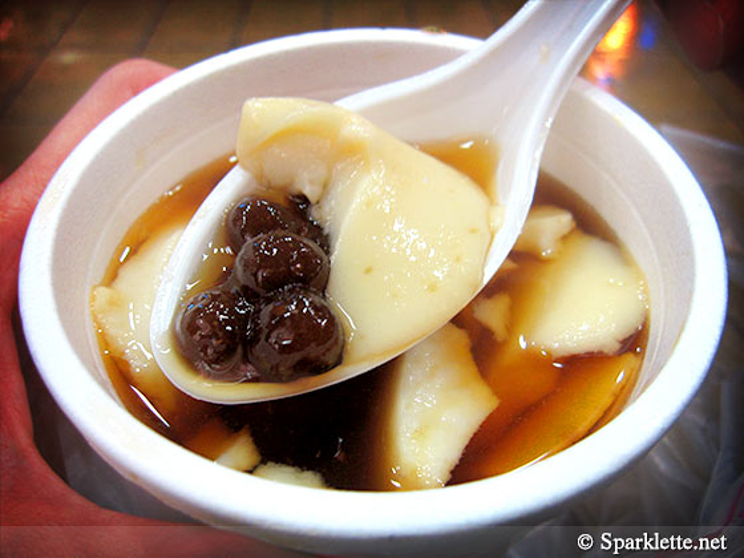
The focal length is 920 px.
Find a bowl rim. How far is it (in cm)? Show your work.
Position in the image: (338, 501)
Endpoints: (35, 358), (704, 373)
Apparent span = sqrt((704 - 35)**2 + (373 - 358)**2) = 669 px
True span ~ 11.1 cm
Distance from the camera = focal length * true span / apparent span = 920 * 11.1 / 669 = 15.3 cm
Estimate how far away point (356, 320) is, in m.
0.182
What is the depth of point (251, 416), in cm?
18.8
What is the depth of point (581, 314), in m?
0.198
